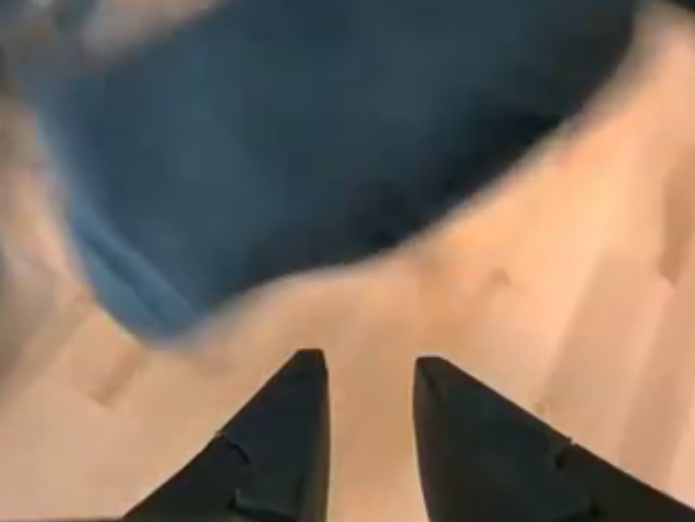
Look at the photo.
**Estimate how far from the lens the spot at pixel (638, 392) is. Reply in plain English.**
The camera is separated from the spot at pixel (638, 392) by 35.7 cm.

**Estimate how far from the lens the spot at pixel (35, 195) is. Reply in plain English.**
The camera is separated from the spot at pixel (35, 195) by 37.7 cm.

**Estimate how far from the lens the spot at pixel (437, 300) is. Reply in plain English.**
The camera is separated from the spot at pixel (437, 300) by 37.1 cm.

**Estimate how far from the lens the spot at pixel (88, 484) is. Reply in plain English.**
The camera is separated from the spot at pixel (88, 484) by 30.9 cm.

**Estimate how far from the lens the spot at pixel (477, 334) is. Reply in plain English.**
The camera is separated from the spot at pixel (477, 334) by 36.4 cm.

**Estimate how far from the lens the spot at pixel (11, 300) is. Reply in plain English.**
The camera is separated from the spot at pixel (11, 300) by 34.7 cm.

